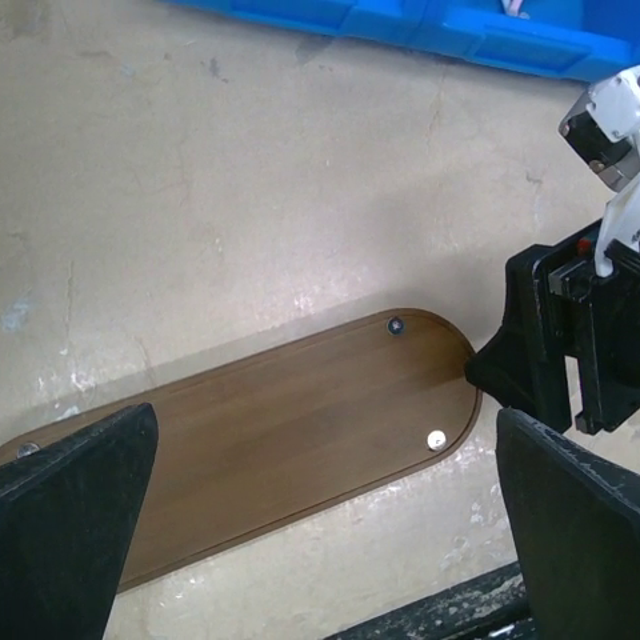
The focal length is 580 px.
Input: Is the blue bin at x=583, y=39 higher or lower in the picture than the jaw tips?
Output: higher
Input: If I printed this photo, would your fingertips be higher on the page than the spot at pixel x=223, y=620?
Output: yes
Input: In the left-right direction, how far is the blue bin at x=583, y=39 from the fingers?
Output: right: 5.9 inches
